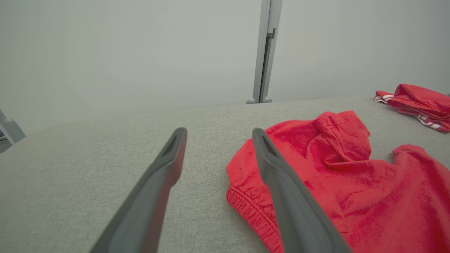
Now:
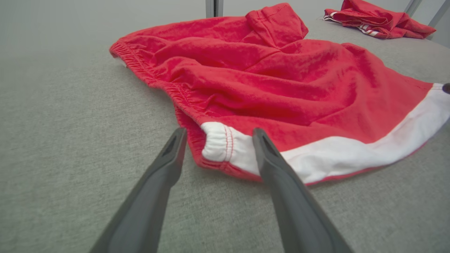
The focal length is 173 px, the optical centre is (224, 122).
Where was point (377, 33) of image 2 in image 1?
[438, 126]
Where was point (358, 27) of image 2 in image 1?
[415, 116]
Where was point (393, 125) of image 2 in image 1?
out of view
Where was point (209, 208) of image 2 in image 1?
out of view
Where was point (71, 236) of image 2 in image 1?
out of view
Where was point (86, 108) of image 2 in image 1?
[174, 203]
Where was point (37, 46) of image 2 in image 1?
[113, 100]
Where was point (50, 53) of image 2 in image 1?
[136, 128]
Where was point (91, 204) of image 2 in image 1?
out of view
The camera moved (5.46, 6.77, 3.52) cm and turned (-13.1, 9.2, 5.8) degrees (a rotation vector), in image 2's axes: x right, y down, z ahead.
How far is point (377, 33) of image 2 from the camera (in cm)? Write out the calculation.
Same point in image 1: (438, 126)
Lens distortion: too large to triangulate
Depth ~ 32.3 cm
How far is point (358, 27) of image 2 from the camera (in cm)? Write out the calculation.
Same point in image 1: (415, 116)
Lens distortion: too large to triangulate
Depth ~ 36.0 cm
